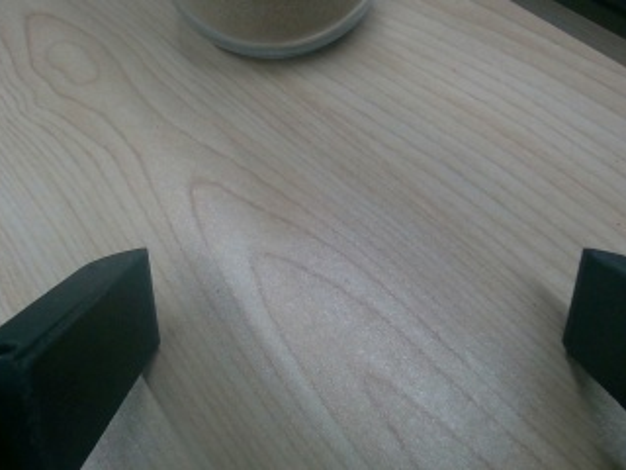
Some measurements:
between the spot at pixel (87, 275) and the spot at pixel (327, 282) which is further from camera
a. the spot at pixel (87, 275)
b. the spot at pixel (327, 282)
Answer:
b.
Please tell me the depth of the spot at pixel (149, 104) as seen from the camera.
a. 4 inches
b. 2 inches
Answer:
a.
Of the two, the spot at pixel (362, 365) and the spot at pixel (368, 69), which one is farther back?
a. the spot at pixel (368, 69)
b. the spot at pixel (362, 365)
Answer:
a.
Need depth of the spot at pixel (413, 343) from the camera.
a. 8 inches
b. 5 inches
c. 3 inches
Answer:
c.
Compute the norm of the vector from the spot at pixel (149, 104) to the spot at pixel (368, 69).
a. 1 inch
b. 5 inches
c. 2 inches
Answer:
c.
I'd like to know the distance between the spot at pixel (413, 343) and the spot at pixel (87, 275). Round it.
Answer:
2 inches
